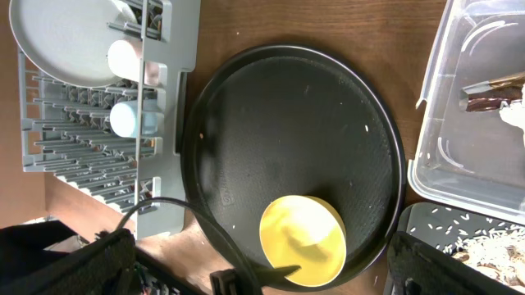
left or right of the gripper, the yellow bowl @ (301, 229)? Tell me briefly.
=> From what I can see, right.
How far back from the lens is the yellow bowl? Answer in a sentence.
=> Its depth is about 38.3cm.
